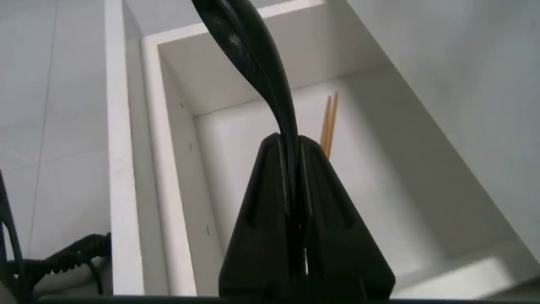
how far is the spot at pixel (377,94) from the spot at pixel (353,59) in real life
Answer in cm. Use a full sentence. The vector from the spot at pixel (353,59) to the spot at pixel (377,94) has a length of 5.9 cm.
Which object, the spot at pixel (82,62) or the spot at pixel (377,94), has more distance to the camera? Use a full sentence. Between the spot at pixel (82,62) and the spot at pixel (377,94), the greater distance from the camera belongs to the spot at pixel (82,62).
checking depth order, the spot at pixel (177,117) or the spot at pixel (199,91) nearer the camera? Use a full sentence. From the camera's viewpoint, the closer of the spot at pixel (177,117) and the spot at pixel (199,91) is the spot at pixel (177,117).
For this image, determine the depth of the spot at pixel (157,61). Answer in cm. Use a full sentence. Measured from the camera, the spot at pixel (157,61) is 29.4 cm away.
